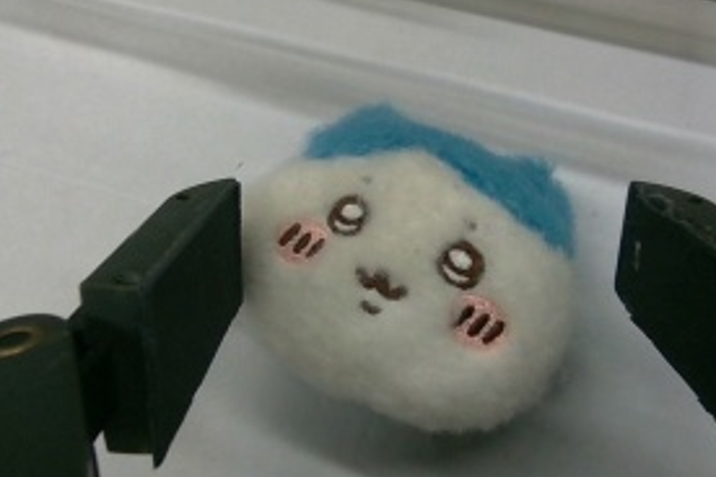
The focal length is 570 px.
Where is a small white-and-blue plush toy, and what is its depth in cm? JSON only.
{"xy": [421, 289], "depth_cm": 9.0}
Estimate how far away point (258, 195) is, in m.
0.09
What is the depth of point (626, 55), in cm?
14.9
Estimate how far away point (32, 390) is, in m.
0.05
